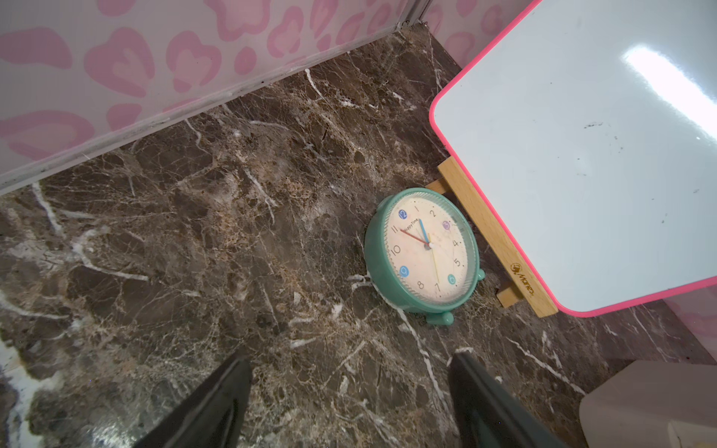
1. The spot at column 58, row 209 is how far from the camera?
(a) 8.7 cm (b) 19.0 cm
(b)
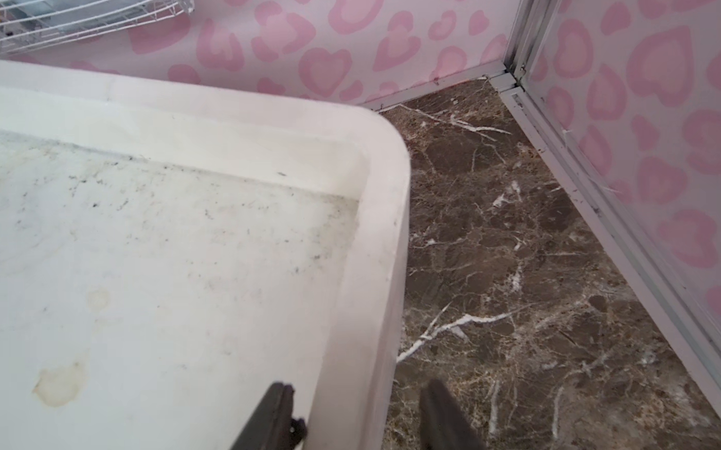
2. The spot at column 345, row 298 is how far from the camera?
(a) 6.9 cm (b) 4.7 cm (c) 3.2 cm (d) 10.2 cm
(d)
